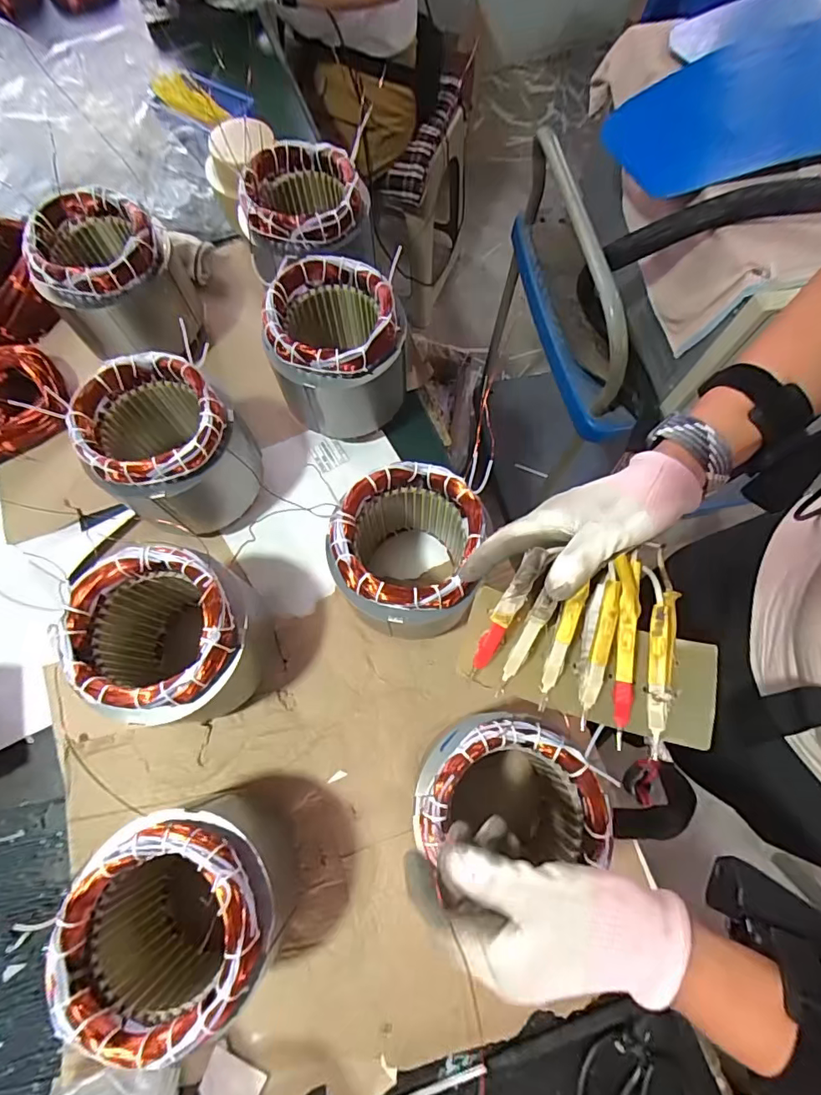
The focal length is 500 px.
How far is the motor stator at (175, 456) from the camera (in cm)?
55.4
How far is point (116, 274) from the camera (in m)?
0.549
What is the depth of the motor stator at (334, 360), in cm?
59.7
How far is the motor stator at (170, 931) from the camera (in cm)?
42.1
